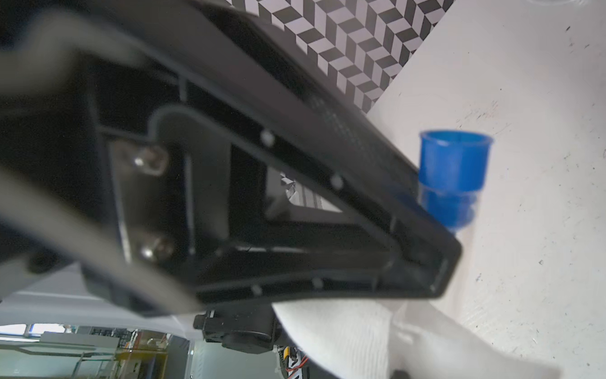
**Camera distance of pixel (360, 0) (centimeters)?**
44.4 centimeters

**How far is pixel (440, 155) from me, looking through this camera (centimeters)?**
6.2 centimeters

**Which has the larger distance to the camera, pixel (414, 99) or pixel (322, 284)?**
Pixel (414, 99)

